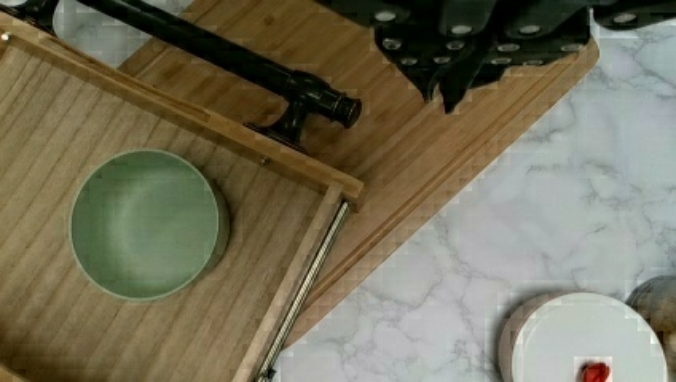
**Question:** What's the straight distance from the metal slide rail located at (308, 287) over to the pale green bowl located at (145, 223)? Tell me briefly.
**Answer:** Just about 16.0 centimeters.

**Question:** How distant is the point at (592, 166) from the point at (423, 109)? Tell me briefly.
**Answer:** About 16.1 centimeters, straight-line.

**Question:** Please report the distance between the lens and the point at (308, 150). Answer in a sentence.
**Answer:** That's 44.3 centimeters.

**Question:** Compute the depth of the metal slide rail located at (308, 287) in camera coordinates. Tell me briefly.
**Answer:** Estimated at 37.2 centimeters.

**Question:** Depth reading at the pale green bowl located at (145, 223)? Answer in a sentence.
**Answer:** It's 42.5 centimeters away.

**Question:** Estimate the distance that separates the point at (271, 150) and the point at (211, 35). Tell me briefly.
**Answer:** approx 11.8 centimeters

**Question:** I want to know how far the point at (268, 336) is from the camera. Tell me briefly.
**Answer:** Roughly 34.0 centimeters from the viewpoint.

